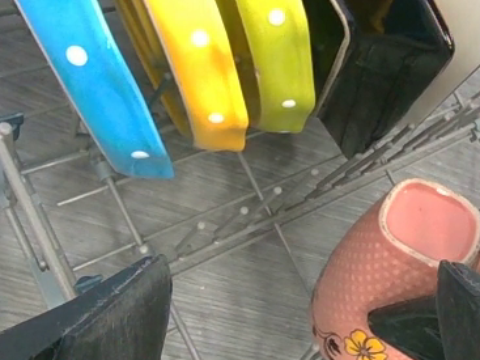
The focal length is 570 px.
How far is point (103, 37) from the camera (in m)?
0.203
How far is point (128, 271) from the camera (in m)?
0.132
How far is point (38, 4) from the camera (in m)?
0.197
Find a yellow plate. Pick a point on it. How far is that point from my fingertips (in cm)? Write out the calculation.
Where the fingertips would meet: pixel (299, 273), depth ≈ 14.9 cm
Yellow plate: pixel (182, 32), depth ≈ 22.9 cm
Forward = object depth - fingertip depth = 22.9 - 14.9 = 8.0 cm
Right of the fingertips ≈ -4.9 cm
Down from the fingertips ≈ -8.8 cm
Straight-line distance = √(forward² + right² + down²) = √(8.0² + (-4.9)² + (-8.8)²) = 12.9 cm
